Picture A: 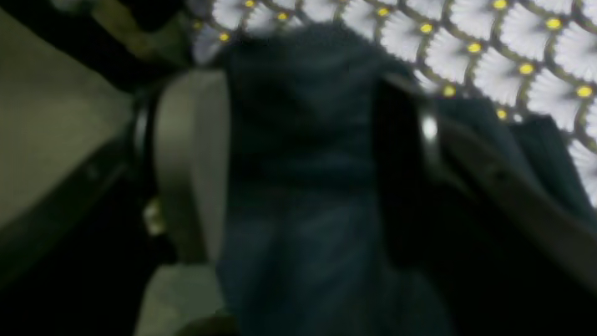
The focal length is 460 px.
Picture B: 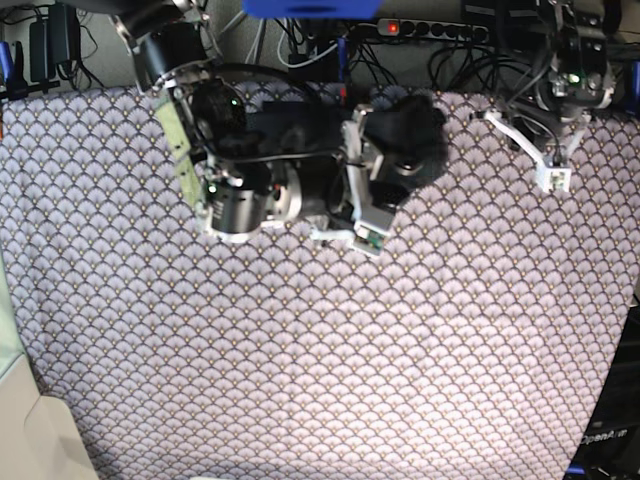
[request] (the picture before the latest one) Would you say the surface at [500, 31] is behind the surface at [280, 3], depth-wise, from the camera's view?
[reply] No
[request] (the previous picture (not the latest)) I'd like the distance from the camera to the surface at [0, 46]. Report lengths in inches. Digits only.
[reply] 53
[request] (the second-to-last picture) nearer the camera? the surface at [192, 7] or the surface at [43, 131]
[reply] surface at [192, 7]
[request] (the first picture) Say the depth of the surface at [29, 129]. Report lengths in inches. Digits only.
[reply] 49
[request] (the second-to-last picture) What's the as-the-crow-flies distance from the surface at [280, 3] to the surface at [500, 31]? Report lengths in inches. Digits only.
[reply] 5
